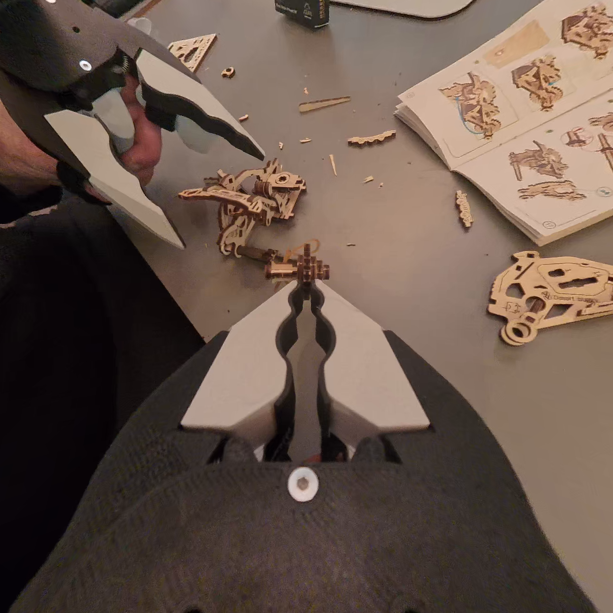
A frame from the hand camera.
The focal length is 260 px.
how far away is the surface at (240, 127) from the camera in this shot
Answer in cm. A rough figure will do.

21 centimeters.

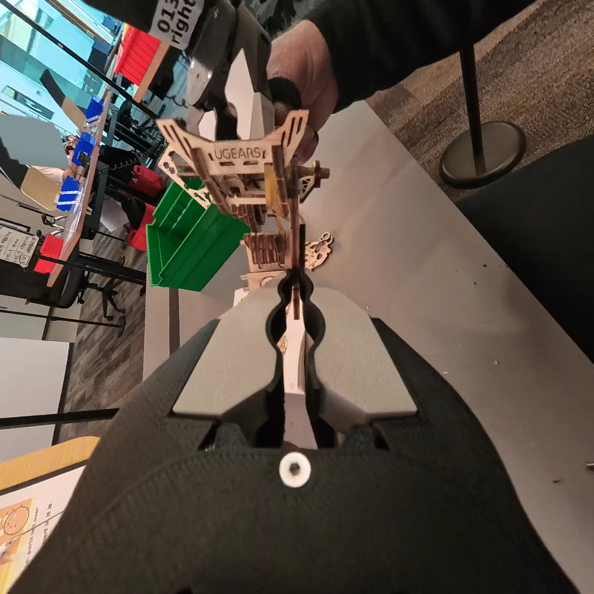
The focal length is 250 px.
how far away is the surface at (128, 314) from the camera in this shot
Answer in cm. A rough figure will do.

279 centimeters.

